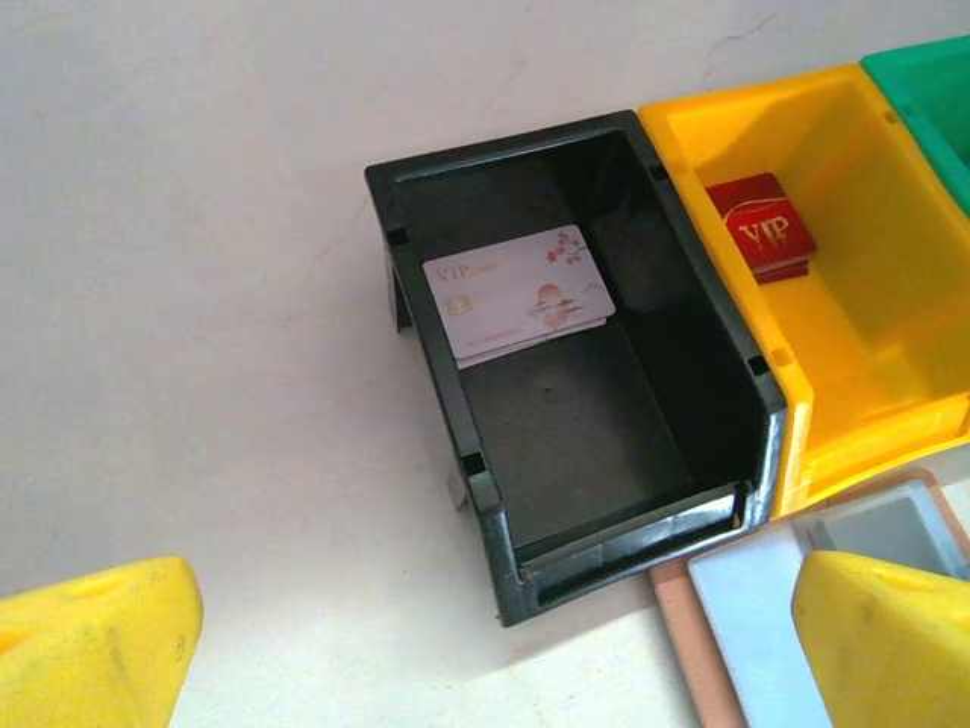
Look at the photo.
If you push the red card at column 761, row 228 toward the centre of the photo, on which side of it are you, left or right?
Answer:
Right.
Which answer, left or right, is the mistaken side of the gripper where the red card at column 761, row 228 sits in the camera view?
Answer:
Left.
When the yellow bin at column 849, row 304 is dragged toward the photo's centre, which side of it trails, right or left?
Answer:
Right.
